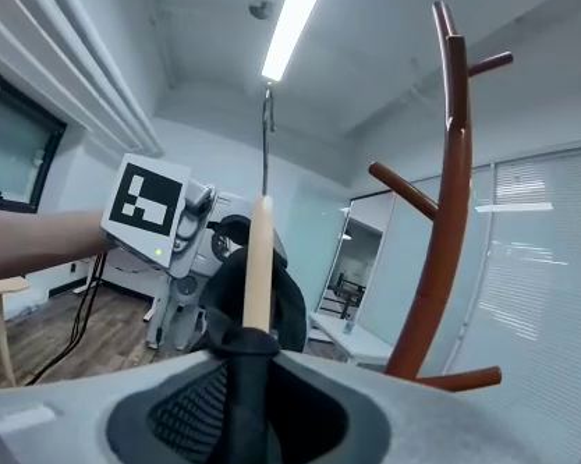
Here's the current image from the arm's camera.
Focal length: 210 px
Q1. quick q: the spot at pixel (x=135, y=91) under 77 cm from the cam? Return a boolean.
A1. False

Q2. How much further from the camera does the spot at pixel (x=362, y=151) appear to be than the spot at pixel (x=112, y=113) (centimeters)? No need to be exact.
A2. 173

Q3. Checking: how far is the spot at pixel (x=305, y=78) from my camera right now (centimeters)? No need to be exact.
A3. 234

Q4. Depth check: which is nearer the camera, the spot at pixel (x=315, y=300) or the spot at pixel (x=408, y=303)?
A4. spot at pixel (x=408, y=303)

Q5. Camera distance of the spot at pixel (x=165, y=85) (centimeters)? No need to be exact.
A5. 233

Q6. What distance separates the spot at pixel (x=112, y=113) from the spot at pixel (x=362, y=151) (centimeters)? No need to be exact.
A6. 322

